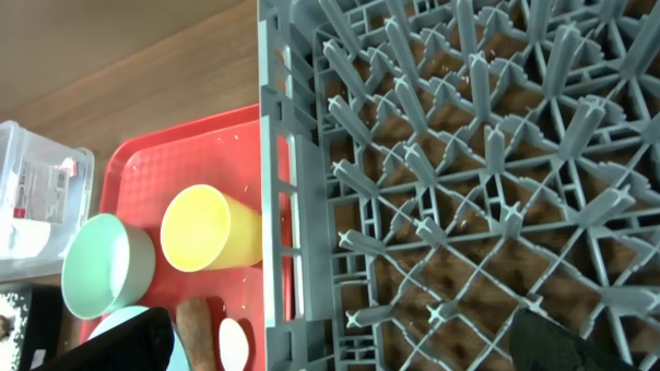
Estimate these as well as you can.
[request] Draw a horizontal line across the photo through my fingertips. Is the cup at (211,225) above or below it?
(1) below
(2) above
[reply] 2
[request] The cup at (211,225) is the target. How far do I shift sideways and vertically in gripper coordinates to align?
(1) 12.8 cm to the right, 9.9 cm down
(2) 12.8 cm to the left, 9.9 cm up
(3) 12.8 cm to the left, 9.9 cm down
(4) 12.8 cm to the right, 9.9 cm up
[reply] 3
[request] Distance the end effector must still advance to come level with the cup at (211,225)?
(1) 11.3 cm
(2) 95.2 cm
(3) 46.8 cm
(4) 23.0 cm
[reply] 4
